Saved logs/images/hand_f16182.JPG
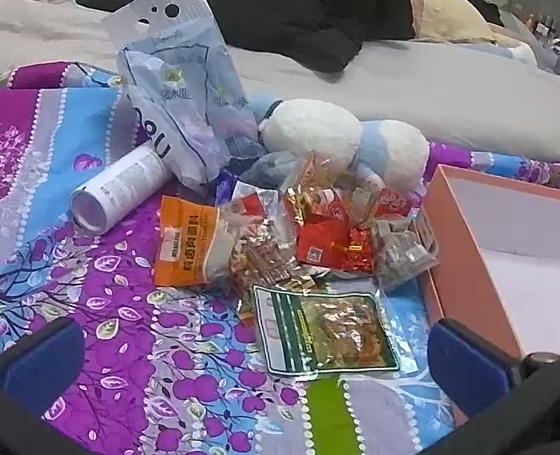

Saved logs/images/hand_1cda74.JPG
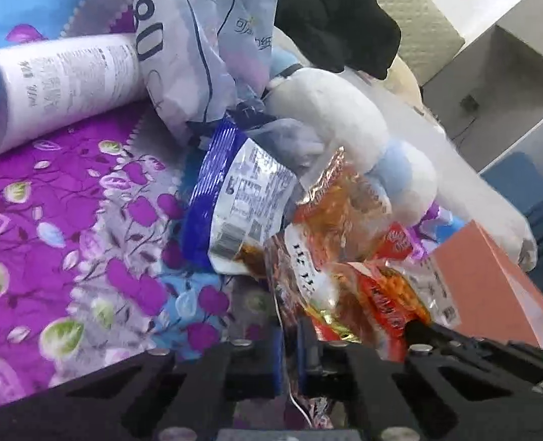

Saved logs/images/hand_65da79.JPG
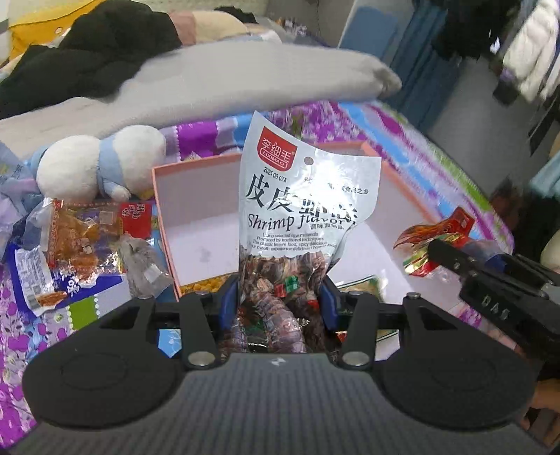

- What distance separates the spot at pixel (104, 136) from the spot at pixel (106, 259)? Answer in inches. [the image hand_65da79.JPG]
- Taking depth into account, the spot at pixel (104, 136) and the spot at pixel (106, 259) are 10 inches apart.
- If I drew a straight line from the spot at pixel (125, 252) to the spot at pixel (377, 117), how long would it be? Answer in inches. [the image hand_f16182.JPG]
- The segment joining the spot at pixel (125, 252) and the spot at pixel (377, 117) has a length of 19 inches.
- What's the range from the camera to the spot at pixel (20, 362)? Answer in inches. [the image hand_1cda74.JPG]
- The spot at pixel (20, 362) lies at roughly 5 inches from the camera.
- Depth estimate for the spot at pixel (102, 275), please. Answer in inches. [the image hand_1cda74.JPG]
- Relative to the camera, the spot at pixel (102, 275) sits at a depth of 7 inches.
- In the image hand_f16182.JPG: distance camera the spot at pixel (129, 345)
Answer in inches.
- The range from the camera to the spot at pixel (129, 345) is 18 inches.
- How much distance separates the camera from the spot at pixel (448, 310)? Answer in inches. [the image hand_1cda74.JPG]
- The spot at pixel (448, 310) appears at a camera distance of 13 inches.
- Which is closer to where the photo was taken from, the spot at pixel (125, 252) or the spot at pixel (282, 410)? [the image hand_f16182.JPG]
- Between the spot at pixel (125, 252) and the spot at pixel (282, 410), the one more in the foreground is the spot at pixel (282, 410).
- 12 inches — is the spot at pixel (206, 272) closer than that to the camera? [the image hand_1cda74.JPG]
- Yep
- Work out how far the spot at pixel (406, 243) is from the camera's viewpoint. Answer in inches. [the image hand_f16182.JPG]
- The scene depth at the spot at pixel (406, 243) is 24 inches.
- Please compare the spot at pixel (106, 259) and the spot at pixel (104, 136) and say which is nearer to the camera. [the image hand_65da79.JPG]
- Looking at the spot at pixel (106, 259) and the spot at pixel (104, 136), what sits nearer the lens is the spot at pixel (106, 259).
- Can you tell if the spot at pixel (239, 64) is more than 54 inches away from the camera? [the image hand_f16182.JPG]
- Nope
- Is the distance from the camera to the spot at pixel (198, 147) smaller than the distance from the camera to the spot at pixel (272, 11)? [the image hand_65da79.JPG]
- Yep
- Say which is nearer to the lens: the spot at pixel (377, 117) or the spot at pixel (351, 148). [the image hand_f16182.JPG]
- Out of the spot at pixel (377, 117) and the spot at pixel (351, 148), closest to the camera is the spot at pixel (351, 148).
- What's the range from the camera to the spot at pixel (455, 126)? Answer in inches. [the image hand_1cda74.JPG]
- In camera coordinates, the spot at pixel (455, 126) has a depth of 84 inches.
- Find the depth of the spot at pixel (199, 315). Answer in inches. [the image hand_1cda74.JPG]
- The z-distance from the camera to the spot at pixel (199, 315) is 8 inches.
